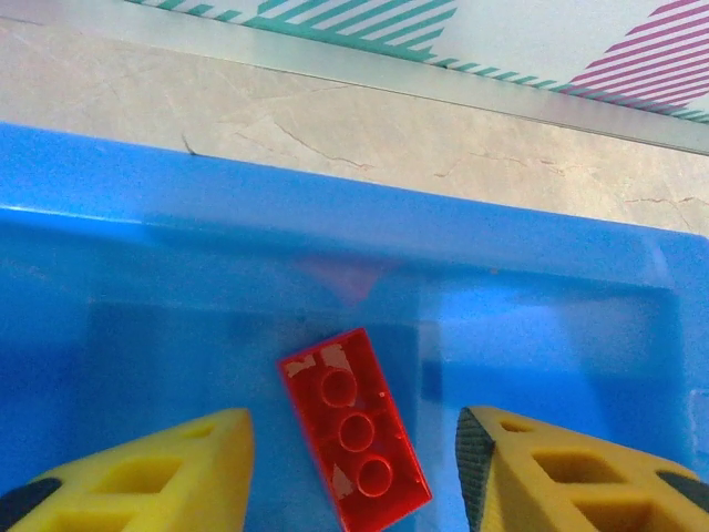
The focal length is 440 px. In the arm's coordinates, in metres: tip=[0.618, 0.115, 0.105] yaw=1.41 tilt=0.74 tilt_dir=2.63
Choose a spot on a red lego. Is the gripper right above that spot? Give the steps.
Red lego: at (360, 446)
Spot straight below the gripper: (304, 409)
Gap right in the picture ≈ 0.018 m
Gap up in the picture ≈ -0.012 m
Picture right, in the arm's axes = (cos(yaw), sin(yaw)) = (cos(1.41), sin(1.41)) = (0.160, 0.987)
Picture up, in the arm's axes = (-sin(yaw), cos(yaw)) = (-0.987, 0.160)
Move = gap right · picture right + gap up · picture up = 0.018 · (0.160, 0.987) + (-0.012) · (-0.987, 0.160) = (0.015, 0.016) m
Goal = tip + move = (0.618, 0.115) + (0.015, 0.016) = (0.633, 0.131) m
Length of the move = √(0.015² + 0.016²) = 0.022 m
Lined up (within 0.02 m)? 0.022 ≥ 0.02, so no
